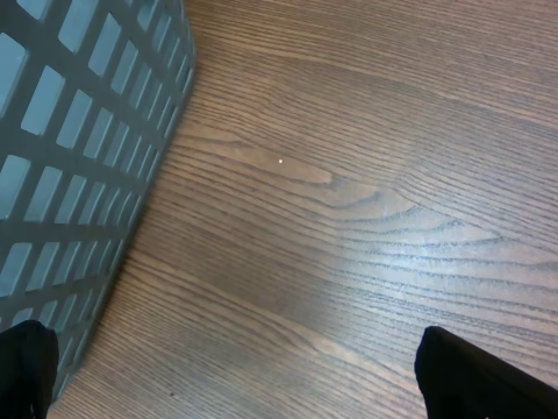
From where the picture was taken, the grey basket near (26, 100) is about 14.0 cm away.
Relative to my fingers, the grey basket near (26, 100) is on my left.
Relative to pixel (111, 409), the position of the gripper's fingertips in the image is higher.
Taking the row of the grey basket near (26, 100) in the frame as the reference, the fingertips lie below it.
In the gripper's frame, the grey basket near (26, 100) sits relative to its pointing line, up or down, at 4.7 cm up.
